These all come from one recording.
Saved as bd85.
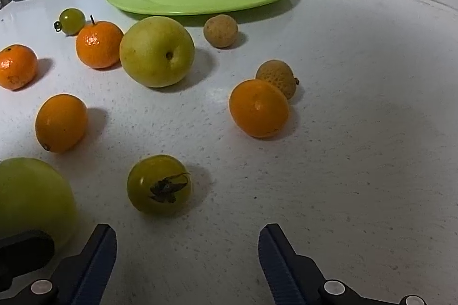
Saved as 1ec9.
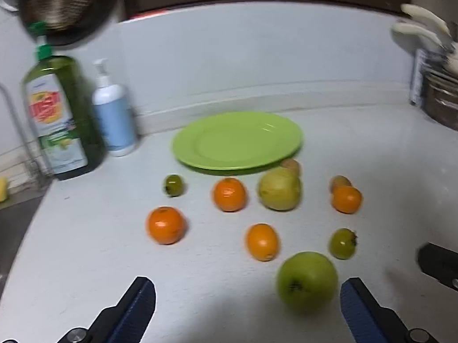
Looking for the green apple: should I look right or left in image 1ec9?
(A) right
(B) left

(A)

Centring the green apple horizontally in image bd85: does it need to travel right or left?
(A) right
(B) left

(A)

